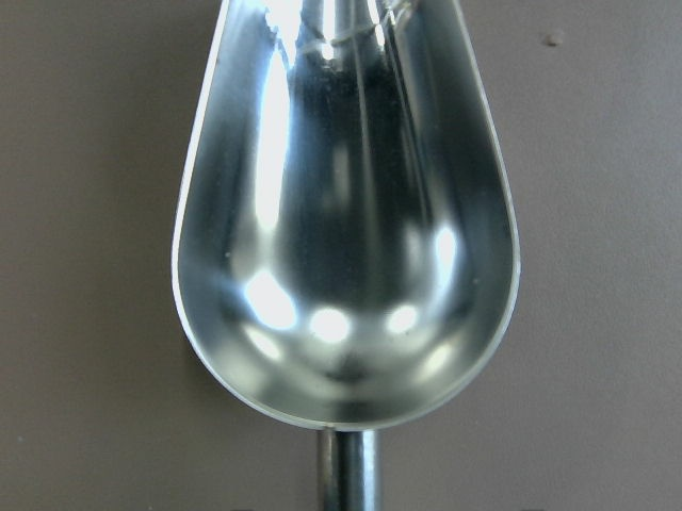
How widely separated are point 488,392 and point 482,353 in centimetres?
1.6

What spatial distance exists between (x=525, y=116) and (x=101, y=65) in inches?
6.12

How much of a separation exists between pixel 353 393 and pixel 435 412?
0.036 m

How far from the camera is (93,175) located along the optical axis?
0.182 metres

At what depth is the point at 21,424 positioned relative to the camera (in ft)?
0.613

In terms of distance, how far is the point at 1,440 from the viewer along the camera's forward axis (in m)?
0.187

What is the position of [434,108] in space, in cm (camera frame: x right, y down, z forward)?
(3.3, -5.2, 17.5)

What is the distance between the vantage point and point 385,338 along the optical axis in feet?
0.574

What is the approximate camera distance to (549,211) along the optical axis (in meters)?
0.180

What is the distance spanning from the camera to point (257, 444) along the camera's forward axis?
186 mm

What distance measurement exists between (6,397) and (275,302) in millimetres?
112

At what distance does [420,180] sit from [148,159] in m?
0.099

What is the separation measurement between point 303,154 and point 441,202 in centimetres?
5.2

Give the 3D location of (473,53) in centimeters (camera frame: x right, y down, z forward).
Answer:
(4.7, -7.2, 17.7)

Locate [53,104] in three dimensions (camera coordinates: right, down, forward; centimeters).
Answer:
(-10.6, -5.5, 18.0)

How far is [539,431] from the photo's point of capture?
18.4 cm

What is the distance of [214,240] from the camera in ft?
0.549

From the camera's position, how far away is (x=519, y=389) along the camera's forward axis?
18.4 cm
